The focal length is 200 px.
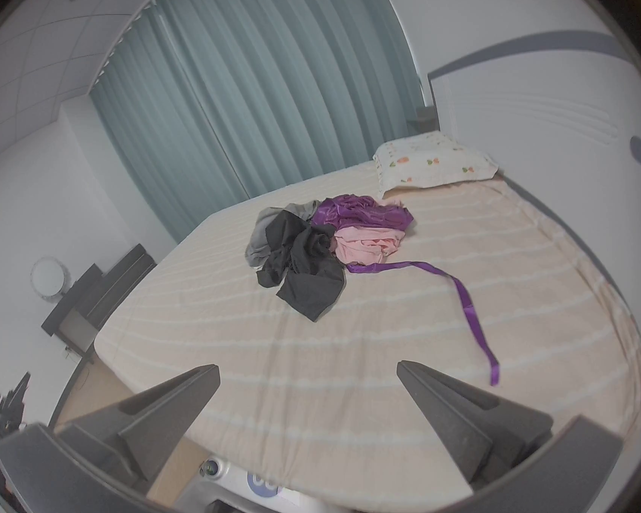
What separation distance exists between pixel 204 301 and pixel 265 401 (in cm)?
42.2

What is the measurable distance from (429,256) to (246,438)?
1.587ft

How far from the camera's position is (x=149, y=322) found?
1.875 feet

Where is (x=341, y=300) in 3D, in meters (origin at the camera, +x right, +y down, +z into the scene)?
(0.043, 0.089, 0.390)

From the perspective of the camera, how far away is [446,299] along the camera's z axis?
12.04 inches

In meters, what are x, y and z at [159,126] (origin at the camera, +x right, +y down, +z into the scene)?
(-1.650, -1.417, 1.431)

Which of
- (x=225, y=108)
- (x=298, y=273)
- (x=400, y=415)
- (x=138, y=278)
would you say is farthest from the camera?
(x=138, y=278)

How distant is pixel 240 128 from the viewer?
145.1 centimetres

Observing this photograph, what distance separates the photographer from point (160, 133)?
1480 millimetres

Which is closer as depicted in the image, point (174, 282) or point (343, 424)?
point (343, 424)

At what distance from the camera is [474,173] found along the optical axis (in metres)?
0.558

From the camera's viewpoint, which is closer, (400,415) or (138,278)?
(400,415)

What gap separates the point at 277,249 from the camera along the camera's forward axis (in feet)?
1.940

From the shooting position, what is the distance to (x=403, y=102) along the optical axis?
1204mm

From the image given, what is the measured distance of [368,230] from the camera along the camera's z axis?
456 mm

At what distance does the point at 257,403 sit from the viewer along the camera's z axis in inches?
10.25

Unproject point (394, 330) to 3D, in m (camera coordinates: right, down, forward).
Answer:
(0.123, 0.119, 0.299)

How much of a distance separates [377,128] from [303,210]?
47.56 inches

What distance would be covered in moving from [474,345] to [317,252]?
0.376 m

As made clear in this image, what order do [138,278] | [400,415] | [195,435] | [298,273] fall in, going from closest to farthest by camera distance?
[400,415]
[195,435]
[298,273]
[138,278]

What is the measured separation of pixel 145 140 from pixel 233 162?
4.070ft

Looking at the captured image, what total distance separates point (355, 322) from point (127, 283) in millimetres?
2901

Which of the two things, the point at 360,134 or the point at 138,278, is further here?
the point at 138,278
